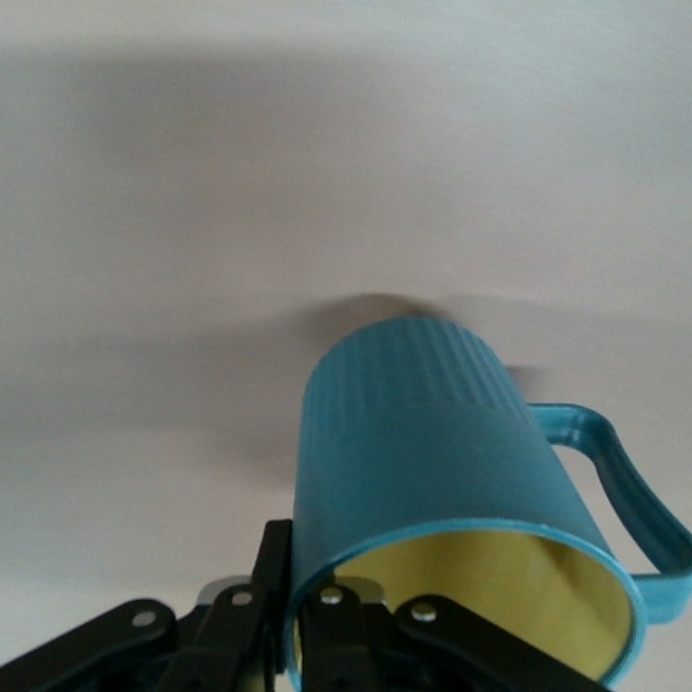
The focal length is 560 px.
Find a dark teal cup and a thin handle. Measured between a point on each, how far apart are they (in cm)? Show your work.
Dark teal cup: at (434, 489), depth ≈ 12.2 cm
Thin handle: at (571, 426), depth ≈ 20.4 cm
Gap in the image plane ≈ 6.5 cm
Depth gap = 20.4 − 12.2 = 8.2 cm
Straight-line distance = √(gap in the image plane² + depth gap²) = √(6.5² + 8.2²) = 10.5 cm
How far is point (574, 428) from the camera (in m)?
0.204
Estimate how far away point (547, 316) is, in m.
0.211
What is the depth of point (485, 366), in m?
0.176
